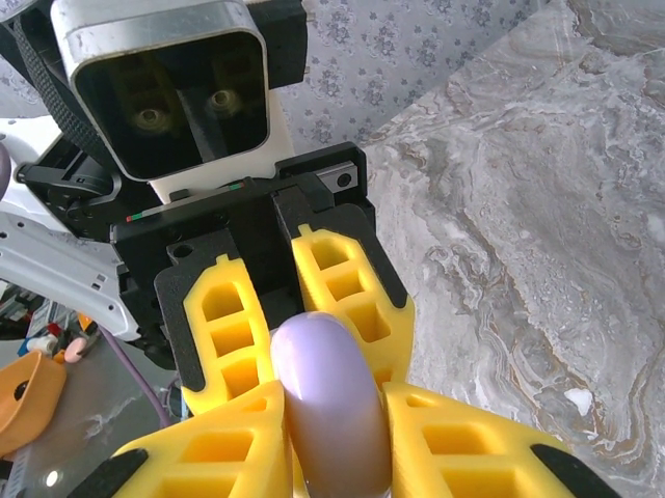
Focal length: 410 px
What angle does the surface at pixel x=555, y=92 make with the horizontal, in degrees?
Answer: 0°.
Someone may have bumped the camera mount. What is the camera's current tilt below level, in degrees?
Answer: 41°.
